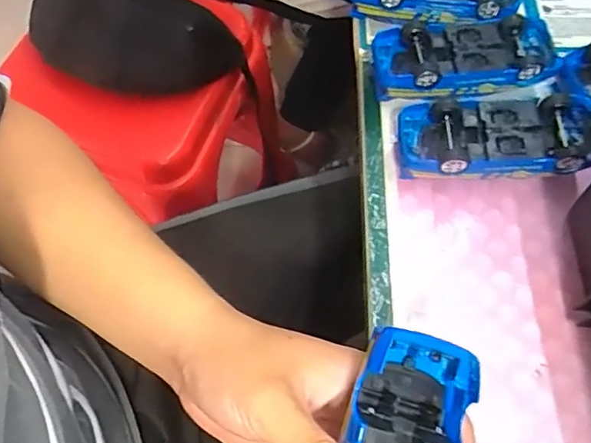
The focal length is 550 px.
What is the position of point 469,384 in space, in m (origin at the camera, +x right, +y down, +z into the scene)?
(0.080, 0.075, 0.263)

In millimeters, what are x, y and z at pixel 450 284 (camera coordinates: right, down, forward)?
(102, 41, 371)

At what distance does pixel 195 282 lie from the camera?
314mm

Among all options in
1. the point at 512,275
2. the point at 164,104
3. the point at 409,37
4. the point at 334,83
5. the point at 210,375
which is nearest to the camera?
the point at 210,375

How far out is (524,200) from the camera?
1.323ft

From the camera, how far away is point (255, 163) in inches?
48.87

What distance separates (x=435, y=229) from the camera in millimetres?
389

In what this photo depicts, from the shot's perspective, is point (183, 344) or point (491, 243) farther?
point (491, 243)

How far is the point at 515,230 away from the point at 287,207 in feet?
0.68

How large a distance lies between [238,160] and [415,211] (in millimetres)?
893

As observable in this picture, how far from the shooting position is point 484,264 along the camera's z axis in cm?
38.0

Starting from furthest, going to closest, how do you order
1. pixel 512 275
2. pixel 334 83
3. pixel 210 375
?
pixel 334 83 → pixel 512 275 → pixel 210 375

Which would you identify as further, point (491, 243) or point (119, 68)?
point (119, 68)

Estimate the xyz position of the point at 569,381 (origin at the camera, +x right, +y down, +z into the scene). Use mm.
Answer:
(166, 97, 349)

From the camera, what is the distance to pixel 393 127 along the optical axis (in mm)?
438

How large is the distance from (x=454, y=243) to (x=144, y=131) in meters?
0.40

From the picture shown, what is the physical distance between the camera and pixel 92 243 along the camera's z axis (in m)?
0.31

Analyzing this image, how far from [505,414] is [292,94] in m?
0.83

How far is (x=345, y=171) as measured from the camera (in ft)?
1.90

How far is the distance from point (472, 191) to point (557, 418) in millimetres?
155

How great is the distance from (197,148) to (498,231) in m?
0.39

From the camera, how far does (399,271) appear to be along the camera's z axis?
1.229 feet

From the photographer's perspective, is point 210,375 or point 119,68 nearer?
point 210,375
